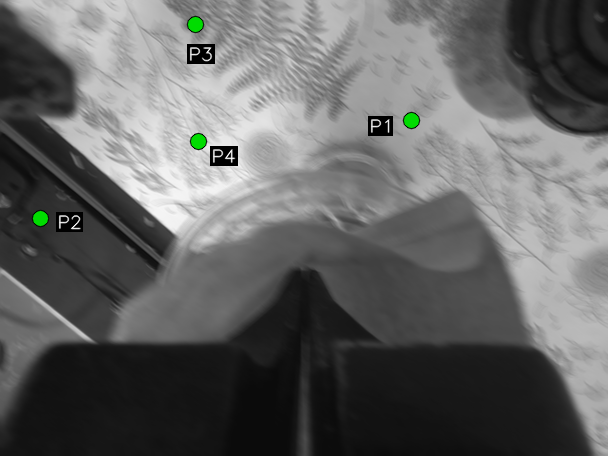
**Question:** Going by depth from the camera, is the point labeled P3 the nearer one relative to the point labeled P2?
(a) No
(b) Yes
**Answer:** b

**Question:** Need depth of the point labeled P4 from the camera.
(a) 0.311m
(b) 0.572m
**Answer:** a

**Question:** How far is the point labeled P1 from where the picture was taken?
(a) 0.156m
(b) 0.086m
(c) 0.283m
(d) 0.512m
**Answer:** c

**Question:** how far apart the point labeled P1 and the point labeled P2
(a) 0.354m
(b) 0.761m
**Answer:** a

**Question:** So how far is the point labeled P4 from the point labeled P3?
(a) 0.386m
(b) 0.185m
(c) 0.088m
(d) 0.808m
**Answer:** c

